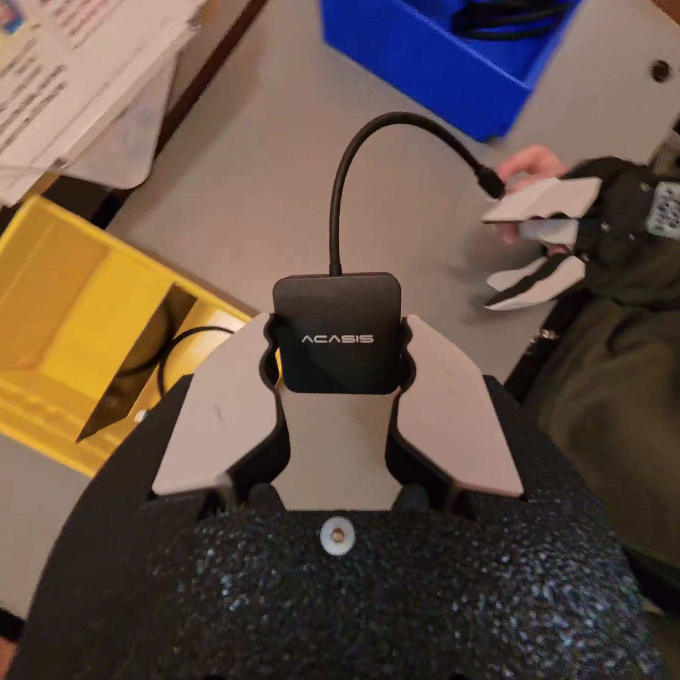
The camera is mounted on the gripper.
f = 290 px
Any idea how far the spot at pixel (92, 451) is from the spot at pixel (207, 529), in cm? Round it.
It's about 36 centimeters.
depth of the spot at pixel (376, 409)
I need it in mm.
Roughly 409 millimeters from the viewpoint.
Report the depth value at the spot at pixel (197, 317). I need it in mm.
385 millimeters.
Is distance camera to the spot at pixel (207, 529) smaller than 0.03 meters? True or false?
False
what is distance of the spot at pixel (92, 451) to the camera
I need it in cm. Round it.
30 centimeters from the camera.
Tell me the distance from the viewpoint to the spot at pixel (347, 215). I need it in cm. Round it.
I'd estimate 40 centimeters.
